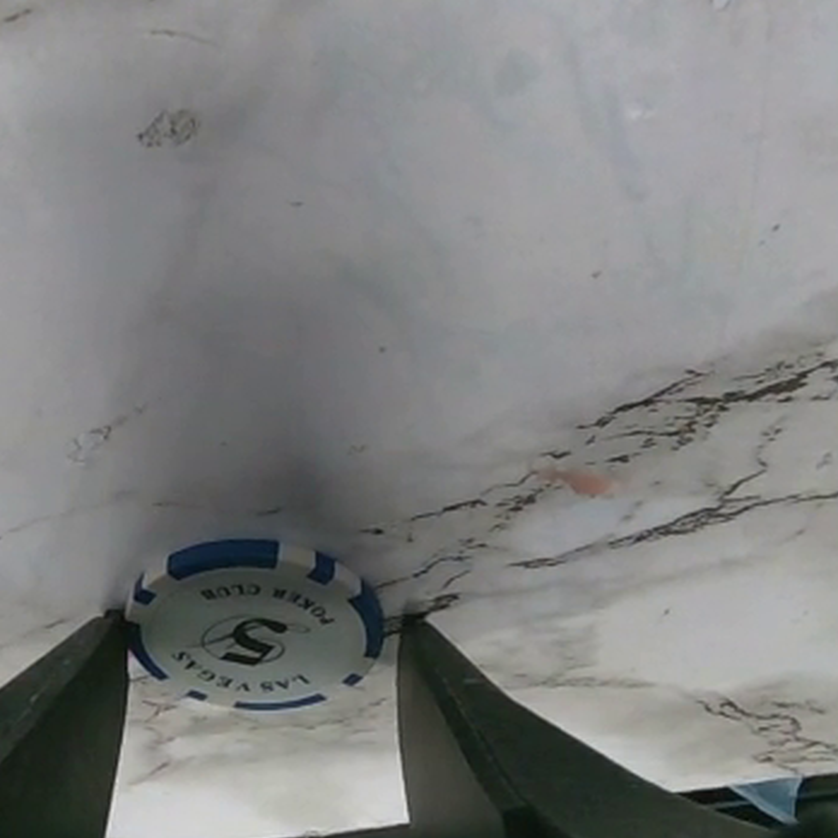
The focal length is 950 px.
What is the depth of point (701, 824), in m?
0.069
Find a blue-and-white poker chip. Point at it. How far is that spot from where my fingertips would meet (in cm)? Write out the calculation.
Where the fingertips would meet: at (262, 643), depth ≈ 14.9 cm
Blue-and-white poker chip: at (239, 622), depth ≈ 14.1 cm
Ahead = object depth − fingertip depth = 14.1 − 14.9 = -0.8 cm
Right of the fingertips ≈ -0.3 cm
Down from the fingertips ≈ -0.4 cm
Distance = √(ahead² + right² + down²) = √((-0.8)² + (-0.3)² + (-0.4)²) = 0.9 cm
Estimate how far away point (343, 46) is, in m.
0.085
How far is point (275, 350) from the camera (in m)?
0.110
